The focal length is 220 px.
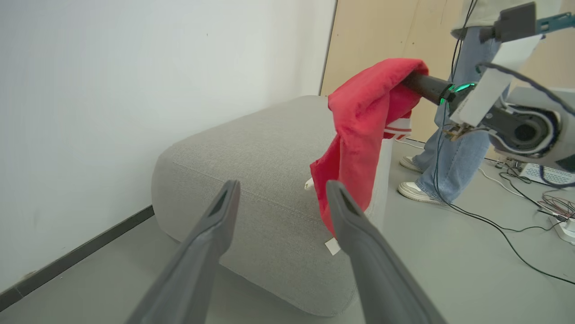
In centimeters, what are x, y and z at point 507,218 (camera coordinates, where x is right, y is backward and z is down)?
(109.8, -103.8, 23.5)

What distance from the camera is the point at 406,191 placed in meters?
1.113

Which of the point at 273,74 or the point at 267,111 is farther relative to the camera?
the point at 273,74

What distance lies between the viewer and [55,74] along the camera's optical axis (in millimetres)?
451

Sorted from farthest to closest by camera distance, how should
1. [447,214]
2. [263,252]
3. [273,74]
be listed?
[273,74] > [447,214] > [263,252]

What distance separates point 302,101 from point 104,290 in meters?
1.019

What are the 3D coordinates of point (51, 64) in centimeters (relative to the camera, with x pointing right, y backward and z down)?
(-51.8, -44.1, -23.4)

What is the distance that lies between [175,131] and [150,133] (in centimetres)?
9.7

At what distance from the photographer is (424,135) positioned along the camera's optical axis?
1859 millimetres

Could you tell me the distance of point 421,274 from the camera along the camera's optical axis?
0.707 metres

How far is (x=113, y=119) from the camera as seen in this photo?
0.593 m

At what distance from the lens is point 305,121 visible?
30.32 inches

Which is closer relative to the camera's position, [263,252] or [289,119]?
[263,252]

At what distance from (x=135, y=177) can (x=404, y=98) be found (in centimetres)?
79.2

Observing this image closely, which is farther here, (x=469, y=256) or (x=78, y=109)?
(x=469, y=256)

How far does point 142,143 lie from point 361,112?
0.716 meters

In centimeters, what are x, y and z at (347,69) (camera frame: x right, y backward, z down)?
(51.7, -188.1, -88.8)

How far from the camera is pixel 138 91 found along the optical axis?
24.68 inches

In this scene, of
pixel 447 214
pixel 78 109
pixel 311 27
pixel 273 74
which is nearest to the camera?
pixel 78 109

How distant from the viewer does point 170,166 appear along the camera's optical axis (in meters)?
0.509

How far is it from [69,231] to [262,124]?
2.055 ft

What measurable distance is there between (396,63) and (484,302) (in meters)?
0.811

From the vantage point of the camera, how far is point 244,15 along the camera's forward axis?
895mm
